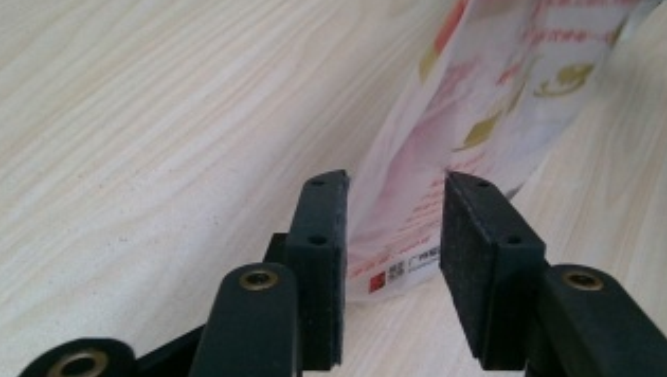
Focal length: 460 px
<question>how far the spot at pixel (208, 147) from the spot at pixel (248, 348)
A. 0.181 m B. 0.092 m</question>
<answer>A</answer>
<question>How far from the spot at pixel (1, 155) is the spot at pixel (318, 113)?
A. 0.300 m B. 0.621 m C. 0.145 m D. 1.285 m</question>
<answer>C</answer>
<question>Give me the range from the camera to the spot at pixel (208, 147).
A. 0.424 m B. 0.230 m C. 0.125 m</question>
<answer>B</answer>
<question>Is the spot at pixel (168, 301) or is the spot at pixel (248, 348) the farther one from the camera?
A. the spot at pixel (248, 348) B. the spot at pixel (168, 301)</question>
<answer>B</answer>
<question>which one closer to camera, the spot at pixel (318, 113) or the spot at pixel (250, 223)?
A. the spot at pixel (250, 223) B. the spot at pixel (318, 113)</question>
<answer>A</answer>
